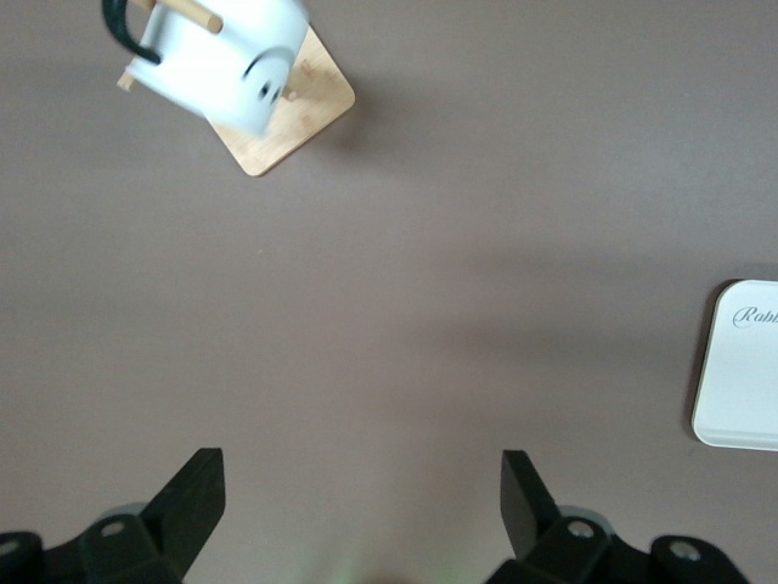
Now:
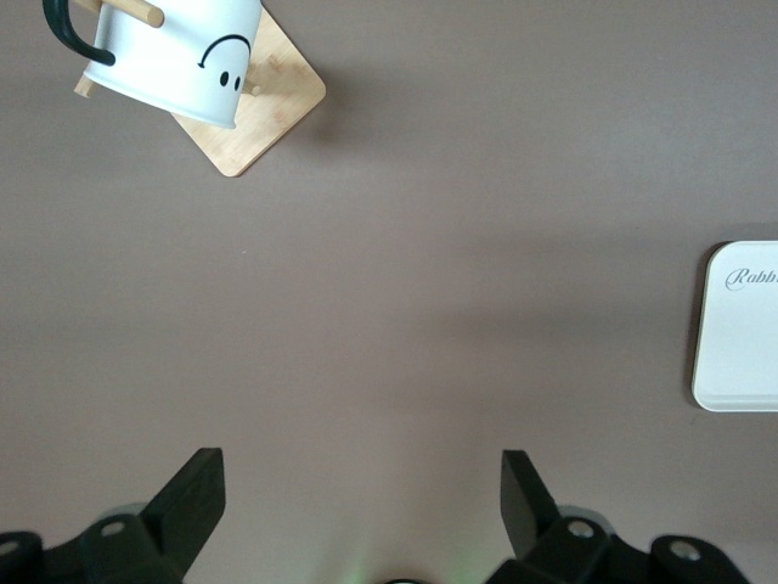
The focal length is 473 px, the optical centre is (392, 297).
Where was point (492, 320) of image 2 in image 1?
[500, 338]
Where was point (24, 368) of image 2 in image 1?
[30, 348]
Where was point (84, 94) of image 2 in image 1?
[126, 88]
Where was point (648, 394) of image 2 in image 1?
[648, 423]
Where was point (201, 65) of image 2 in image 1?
[246, 73]
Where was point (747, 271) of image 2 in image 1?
[754, 310]
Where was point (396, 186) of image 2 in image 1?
[417, 199]
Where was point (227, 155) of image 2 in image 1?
[252, 154]
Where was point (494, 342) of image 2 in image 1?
[500, 360]
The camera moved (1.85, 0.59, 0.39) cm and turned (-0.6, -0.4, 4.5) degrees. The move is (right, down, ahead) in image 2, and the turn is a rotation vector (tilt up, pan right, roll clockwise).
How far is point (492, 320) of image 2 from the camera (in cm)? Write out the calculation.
Match in image 1: (500, 338)
Lens distortion: small
With the camera's turn undone = (500, 338) rotated by (0.6, 0.4, -4.5) degrees = (506, 324)
Parallax in x = 506 - 492 = 14 px
Pixels from centre = 506 - 392 = 114 px
Depth = (focal length * move right - pixels from centre * move ahead) / parallax = (473 * 1.85 - 114 * 0.39) / 14 = (875.05 - 44.46) / 14 = 830.59 / 14 = 59.3 cm
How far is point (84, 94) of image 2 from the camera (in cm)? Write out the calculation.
Match in image 1: (126, 88)
Lens distortion: small
With the camera's turn undone = (126, 88) rotated by (0.6, 0.4, -4.5) degrees = (113, 104)
Parallax in x = 113 - 84 = 29 px
Pixels from centre = 113 - 392 = -279 px
Depth = (focal length * move right - pixels from centre * move ahead) / parallax = (473 * 1.85 - (-279) * 0.39) / 29 = (875.05 - (-108.81)) / 29 = 983.86 / 29 = 33.9 cm
